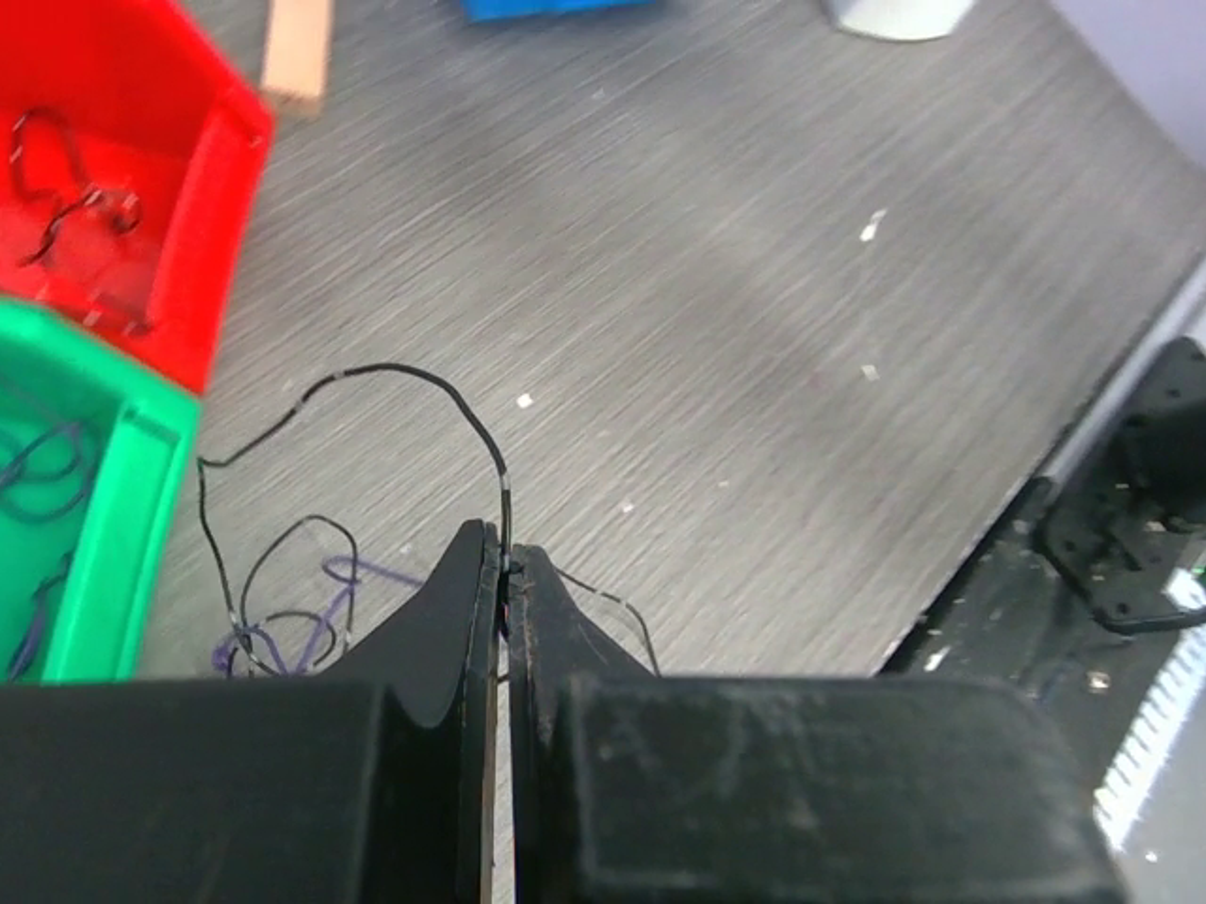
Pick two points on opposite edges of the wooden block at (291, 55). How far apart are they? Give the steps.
Physical size ≈ 2.5 cm
Edges: (266, 53), (326, 60)
Apparent size = sqrt((326 - 266)^2 + (60 - 53)^2) = 60 px
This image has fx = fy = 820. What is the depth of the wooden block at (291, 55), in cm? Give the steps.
Depth = focal length * physical size / apparent size = 820 * 2.5 / 60 = 34.2 cm
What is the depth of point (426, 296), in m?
0.345
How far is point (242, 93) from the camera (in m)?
0.295
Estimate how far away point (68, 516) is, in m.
0.275
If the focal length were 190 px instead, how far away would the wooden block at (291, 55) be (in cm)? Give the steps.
Depth = focal length * physical size / apparent size = 190 * 2.5 / 60 = 7.9 cm
